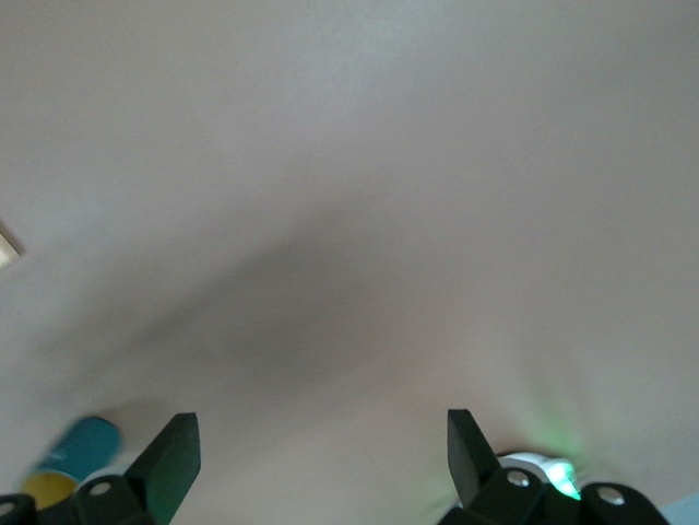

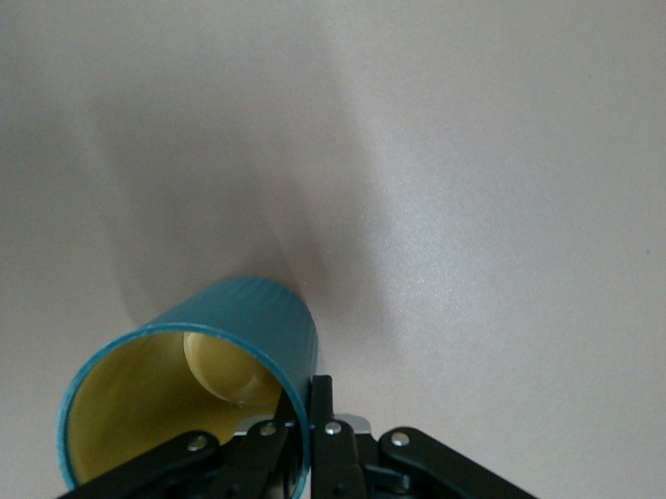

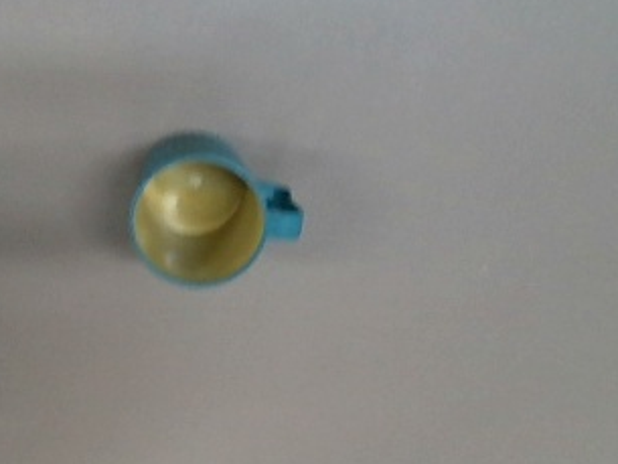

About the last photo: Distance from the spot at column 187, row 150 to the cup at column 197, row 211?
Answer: 5.3 cm
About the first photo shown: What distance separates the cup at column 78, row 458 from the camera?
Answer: 51.5 cm
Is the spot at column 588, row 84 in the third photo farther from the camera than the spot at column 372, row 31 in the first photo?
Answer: Yes
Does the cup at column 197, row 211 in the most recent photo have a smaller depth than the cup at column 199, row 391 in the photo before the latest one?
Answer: No
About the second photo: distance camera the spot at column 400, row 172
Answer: 20.3 cm
